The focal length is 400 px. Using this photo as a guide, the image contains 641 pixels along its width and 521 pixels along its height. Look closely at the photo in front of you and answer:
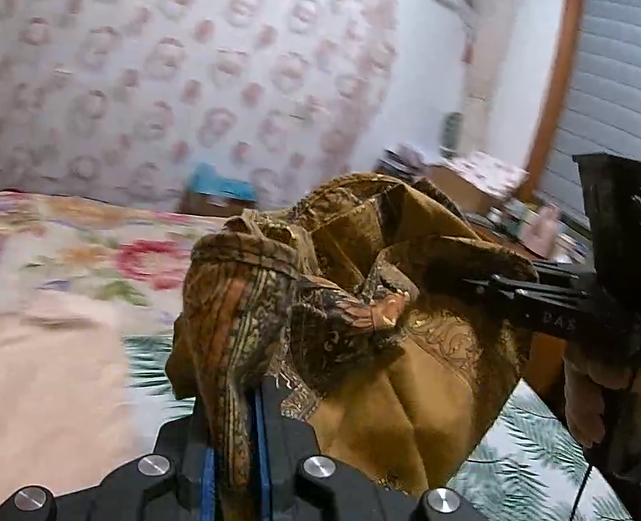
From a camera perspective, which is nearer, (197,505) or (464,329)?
(197,505)

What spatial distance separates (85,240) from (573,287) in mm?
1116

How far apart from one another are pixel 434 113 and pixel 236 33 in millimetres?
1281

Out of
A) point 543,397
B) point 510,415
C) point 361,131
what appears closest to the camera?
point 510,415

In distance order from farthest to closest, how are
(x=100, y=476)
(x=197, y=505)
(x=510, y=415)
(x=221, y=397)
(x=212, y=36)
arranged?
(x=212, y=36)
(x=510, y=415)
(x=100, y=476)
(x=221, y=397)
(x=197, y=505)

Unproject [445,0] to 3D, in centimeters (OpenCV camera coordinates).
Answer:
(84.4, -156.8, 200.8)

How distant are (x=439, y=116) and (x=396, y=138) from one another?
352 mm

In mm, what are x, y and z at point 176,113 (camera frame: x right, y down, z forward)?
(-663, -720, 1758)

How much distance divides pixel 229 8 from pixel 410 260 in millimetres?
1902

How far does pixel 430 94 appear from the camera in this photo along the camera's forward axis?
2.268 metres

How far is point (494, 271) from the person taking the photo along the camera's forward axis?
0.734ft

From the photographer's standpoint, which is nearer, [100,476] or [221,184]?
[100,476]

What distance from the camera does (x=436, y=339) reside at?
19.6cm

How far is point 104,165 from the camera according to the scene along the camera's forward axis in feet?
5.576

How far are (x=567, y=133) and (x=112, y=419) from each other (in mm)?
2225

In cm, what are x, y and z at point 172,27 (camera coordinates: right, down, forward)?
(-62.5, -109.9, 155.5)

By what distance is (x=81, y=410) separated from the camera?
0.235 meters

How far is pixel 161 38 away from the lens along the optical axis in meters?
1.560

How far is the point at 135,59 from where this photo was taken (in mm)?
1549

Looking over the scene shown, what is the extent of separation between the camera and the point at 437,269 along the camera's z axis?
9.00 inches

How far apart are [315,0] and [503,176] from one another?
4.239 feet

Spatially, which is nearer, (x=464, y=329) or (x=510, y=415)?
(x=464, y=329)

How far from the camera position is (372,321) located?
16.4 cm
